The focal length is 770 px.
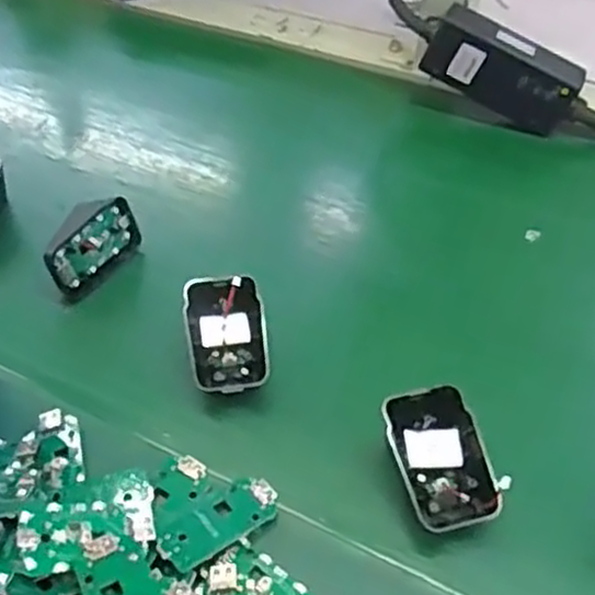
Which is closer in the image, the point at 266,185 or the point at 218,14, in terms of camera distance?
the point at 266,185

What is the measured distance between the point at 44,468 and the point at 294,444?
0.138 m

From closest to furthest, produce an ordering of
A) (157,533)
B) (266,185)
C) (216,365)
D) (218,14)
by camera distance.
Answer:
(157,533) < (216,365) < (266,185) < (218,14)

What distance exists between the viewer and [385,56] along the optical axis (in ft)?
2.241

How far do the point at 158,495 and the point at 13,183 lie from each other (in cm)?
30.7

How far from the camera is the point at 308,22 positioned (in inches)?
28.80

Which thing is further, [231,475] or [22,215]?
[22,215]

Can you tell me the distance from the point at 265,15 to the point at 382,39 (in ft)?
0.390

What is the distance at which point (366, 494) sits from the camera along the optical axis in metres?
0.426

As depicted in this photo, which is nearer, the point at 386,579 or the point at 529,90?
the point at 386,579

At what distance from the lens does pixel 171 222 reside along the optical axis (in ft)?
1.832

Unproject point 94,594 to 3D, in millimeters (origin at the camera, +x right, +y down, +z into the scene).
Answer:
(-88, 129, 334)

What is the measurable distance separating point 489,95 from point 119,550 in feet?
1.440

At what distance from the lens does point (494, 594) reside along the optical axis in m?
0.381

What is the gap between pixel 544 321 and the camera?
0.606m

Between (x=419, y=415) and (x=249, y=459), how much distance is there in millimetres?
94

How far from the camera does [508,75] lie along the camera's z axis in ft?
1.957

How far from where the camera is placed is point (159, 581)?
1.118 feet

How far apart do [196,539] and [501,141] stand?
1.417ft

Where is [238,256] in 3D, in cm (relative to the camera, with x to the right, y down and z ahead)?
(-4.4, -3.0, 56.6)

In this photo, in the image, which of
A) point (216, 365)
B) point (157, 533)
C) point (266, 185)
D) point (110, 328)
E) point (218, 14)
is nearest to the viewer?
point (157, 533)

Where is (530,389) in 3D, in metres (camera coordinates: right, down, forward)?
(0.164, 0.065, 0.560)

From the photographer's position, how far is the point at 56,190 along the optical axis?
1.914ft
